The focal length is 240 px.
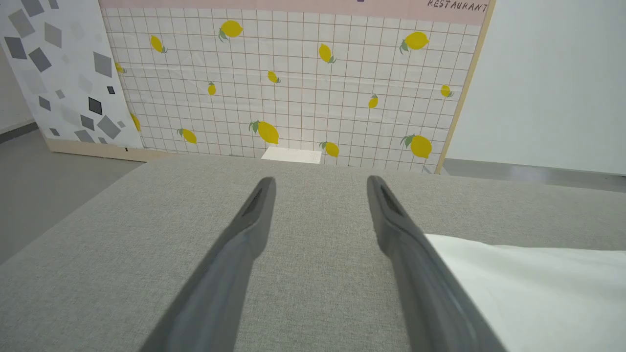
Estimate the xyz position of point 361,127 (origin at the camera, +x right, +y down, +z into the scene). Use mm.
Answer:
(186, -154, 914)

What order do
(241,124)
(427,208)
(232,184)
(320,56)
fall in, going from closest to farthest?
1. (427,208)
2. (232,184)
3. (320,56)
4. (241,124)

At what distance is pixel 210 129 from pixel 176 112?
148 millimetres

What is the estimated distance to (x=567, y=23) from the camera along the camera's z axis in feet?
2.614

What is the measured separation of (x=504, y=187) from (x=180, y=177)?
54.7 centimetres

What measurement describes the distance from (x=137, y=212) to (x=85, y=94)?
1.032 meters

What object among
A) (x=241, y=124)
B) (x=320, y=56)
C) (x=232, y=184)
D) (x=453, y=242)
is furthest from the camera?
(x=241, y=124)

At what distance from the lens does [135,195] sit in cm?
34.8

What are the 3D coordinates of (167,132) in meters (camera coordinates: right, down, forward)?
(-0.620, -0.156, 1.024)

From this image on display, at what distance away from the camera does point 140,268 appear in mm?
238

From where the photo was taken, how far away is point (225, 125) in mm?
977

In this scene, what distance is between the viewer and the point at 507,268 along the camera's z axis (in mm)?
249

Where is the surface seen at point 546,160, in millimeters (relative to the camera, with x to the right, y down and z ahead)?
(1083, -36, 1072)

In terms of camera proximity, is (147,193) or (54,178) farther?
(54,178)

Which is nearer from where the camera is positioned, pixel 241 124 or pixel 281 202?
pixel 281 202

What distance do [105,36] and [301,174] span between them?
97.0cm

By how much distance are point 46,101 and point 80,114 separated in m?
0.172

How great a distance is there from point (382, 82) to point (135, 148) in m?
1.103

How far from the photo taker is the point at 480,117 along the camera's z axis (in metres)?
1.009

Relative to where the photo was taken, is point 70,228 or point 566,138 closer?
point 70,228

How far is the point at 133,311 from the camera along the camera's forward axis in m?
0.199

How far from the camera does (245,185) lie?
37.7 cm

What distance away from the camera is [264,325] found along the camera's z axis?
0.640 feet
